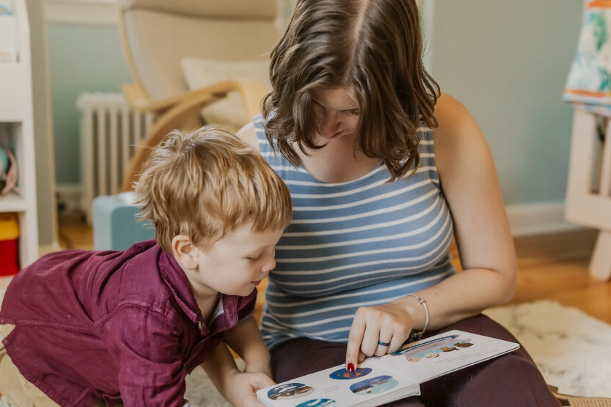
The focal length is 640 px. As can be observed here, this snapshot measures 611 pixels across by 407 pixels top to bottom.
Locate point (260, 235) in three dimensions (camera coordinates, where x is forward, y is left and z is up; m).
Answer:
(0.76, 0.05, -0.04)

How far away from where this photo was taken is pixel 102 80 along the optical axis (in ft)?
8.84

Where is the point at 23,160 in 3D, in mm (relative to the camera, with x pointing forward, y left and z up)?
(1484, 642, 98)

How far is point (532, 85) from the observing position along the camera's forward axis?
2333 mm

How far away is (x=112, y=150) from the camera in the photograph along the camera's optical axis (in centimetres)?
260

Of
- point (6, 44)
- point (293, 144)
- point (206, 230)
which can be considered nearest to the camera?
point (206, 230)

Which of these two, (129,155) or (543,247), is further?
(129,155)

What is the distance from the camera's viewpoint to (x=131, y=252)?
2.88ft

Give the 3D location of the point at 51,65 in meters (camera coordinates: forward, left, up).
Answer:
(2.57, 1.00, 0.55)

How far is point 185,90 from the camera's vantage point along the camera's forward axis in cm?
223

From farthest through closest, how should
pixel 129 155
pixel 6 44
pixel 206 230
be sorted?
pixel 129 155 → pixel 6 44 → pixel 206 230

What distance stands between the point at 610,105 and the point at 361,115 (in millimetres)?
1172

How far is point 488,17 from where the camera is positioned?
2201mm

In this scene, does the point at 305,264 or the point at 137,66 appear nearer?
the point at 305,264

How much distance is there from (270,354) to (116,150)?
1830mm

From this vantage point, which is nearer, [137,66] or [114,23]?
[137,66]

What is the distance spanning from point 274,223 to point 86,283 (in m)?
0.29

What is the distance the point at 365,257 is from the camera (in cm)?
90

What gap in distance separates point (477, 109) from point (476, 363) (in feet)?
5.28

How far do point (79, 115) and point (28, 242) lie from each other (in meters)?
1.24

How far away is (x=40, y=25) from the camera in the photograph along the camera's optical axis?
1808mm

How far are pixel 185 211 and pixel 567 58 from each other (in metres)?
2.05

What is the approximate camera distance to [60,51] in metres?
2.58
